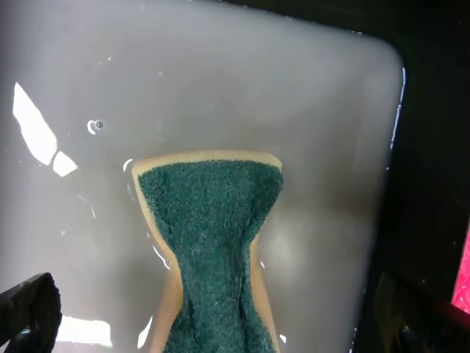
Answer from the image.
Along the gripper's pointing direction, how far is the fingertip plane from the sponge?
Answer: Roughly 0.021 m
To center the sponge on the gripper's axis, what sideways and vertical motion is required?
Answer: 0.002 m to the left, 0.022 m up
